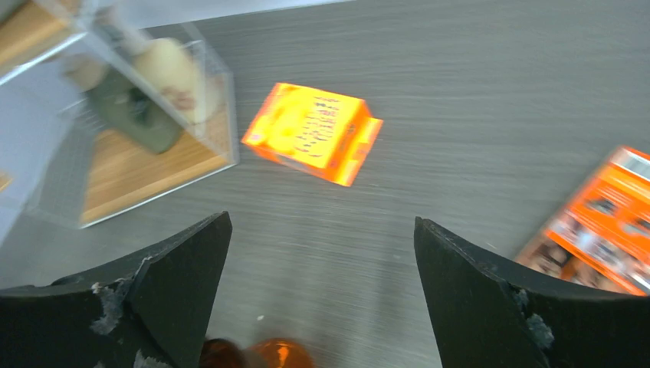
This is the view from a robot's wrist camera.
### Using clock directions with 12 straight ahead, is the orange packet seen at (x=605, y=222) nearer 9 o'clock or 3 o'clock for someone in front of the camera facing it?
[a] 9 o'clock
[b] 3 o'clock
[a] 9 o'clock

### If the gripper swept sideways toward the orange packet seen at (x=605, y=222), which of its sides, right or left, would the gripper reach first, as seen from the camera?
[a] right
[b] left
[b] left

